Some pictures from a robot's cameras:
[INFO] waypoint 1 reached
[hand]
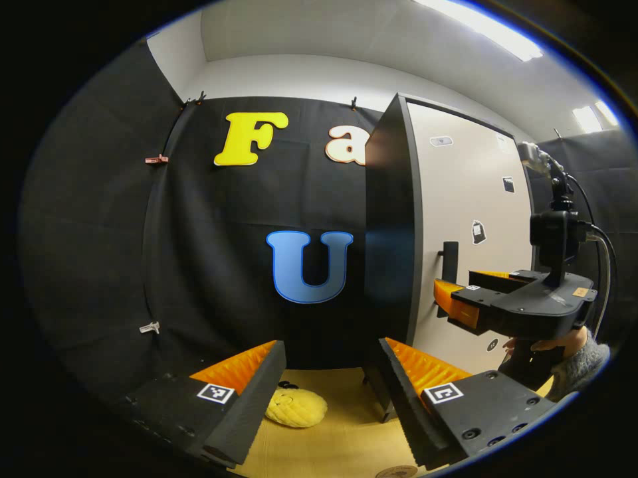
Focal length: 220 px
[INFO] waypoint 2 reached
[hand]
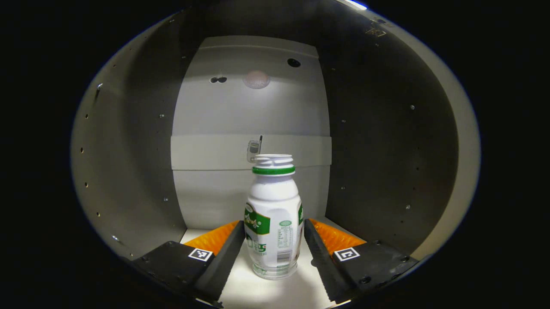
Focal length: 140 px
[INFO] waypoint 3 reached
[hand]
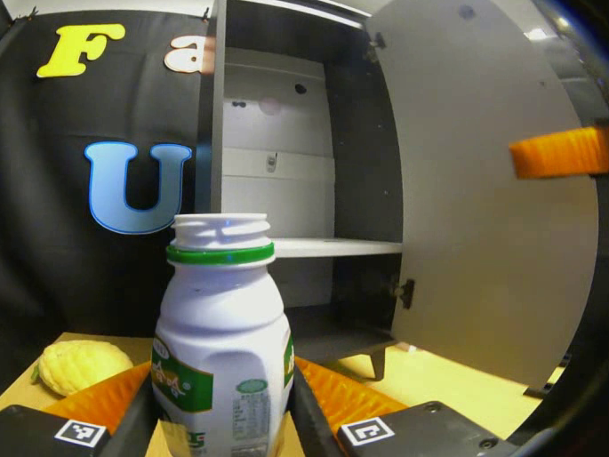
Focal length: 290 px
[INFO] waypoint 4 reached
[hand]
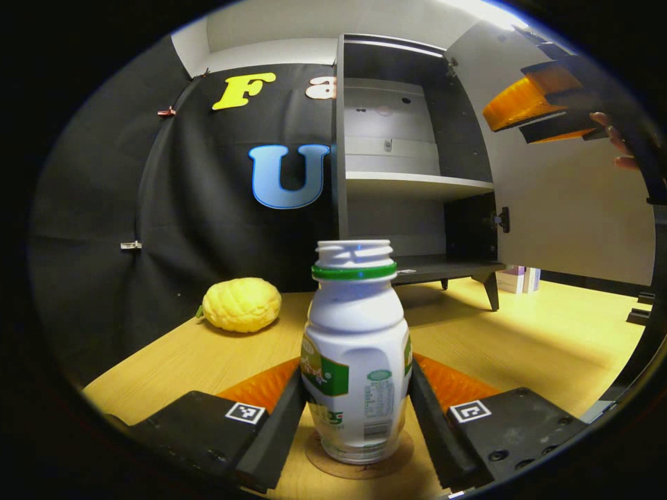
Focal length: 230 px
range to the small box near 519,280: 51.3 cm.
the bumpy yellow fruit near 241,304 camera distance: 43.5 cm.
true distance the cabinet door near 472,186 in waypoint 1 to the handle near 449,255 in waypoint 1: 18.2 cm.
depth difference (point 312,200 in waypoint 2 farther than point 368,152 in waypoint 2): 10.5 cm.
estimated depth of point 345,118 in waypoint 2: 25.8 cm.
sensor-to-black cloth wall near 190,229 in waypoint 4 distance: 77.5 cm.
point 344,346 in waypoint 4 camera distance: 8.7 cm.
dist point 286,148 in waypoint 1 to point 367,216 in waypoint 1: 47.8 cm.
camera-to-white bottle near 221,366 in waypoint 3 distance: 8.3 cm.
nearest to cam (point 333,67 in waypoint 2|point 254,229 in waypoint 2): Point 254,229 in waypoint 2.
